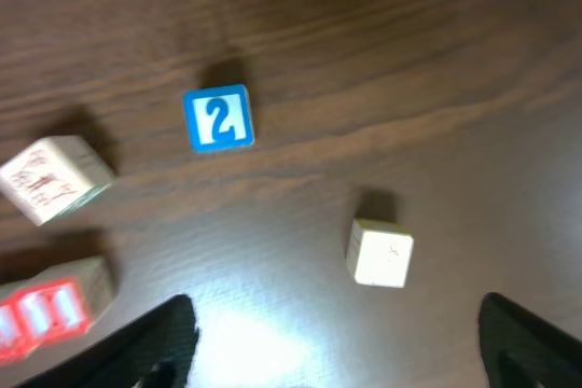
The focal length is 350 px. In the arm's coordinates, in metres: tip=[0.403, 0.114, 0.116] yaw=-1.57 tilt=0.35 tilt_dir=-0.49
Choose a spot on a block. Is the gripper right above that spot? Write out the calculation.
Block: at (380, 244)
Going straight down, the gripper lands at: (299, 223)
Gap right in the image ≈ 0.044 m
Gap up in the image ≈ -0.007 m
Image right, in the arm's axes = (cos(yaw), sin(yaw)) = (cos(-1.57), sin(-1.57)) = (0.001, -1.000)
Image up, in the arm's axes = (-sin(yaw), cos(yaw)) = (1.000, 0.001)
Move = gap right · image right + gap up · image up = 0.044 · (0.001, -1.000) + (-0.007) · (1.000, 0.001) = (-0.007, -0.044) m
New position = tip + move = (0.403, 0.114) + (-0.007, -0.044) = (0.396, 0.070) m
Distance to move = √((-0.007)² + (-0.044)²) = 0.045 m
Lined up (within 0.02 m)? 0.045 ≥ 0.02, so no
